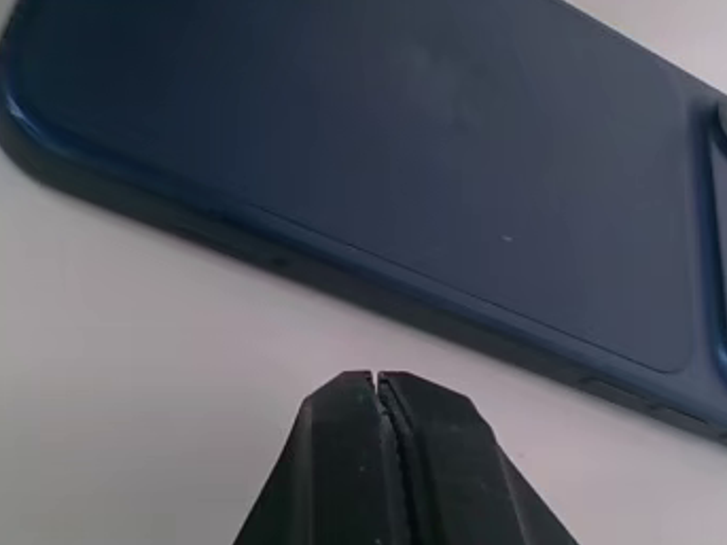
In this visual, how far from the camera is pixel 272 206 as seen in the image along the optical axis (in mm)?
126

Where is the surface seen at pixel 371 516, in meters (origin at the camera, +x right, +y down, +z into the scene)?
(0.001, 0.019, 0.065)

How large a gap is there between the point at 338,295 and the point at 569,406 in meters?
0.050

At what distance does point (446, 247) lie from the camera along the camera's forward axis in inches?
5.52

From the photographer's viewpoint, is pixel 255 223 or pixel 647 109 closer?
pixel 255 223

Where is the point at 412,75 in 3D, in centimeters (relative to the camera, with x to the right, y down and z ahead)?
(0.8, -3.5, 15.4)

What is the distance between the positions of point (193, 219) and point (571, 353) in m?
0.068

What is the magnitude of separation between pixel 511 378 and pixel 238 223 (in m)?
0.057

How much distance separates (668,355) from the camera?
16.0 centimetres

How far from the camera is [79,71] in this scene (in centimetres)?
11.9

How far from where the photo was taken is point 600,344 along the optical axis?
0.150 metres

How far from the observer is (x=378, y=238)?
0.133 m

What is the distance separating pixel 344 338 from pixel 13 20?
0.220ft

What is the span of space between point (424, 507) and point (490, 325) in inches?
2.95

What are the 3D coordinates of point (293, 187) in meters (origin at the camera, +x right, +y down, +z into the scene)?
(-0.011, -0.013, 0.129)

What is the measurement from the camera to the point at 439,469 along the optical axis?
69mm

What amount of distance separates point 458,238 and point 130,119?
0.057 meters

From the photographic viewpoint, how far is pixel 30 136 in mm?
113

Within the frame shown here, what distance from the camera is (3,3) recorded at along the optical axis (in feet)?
0.423
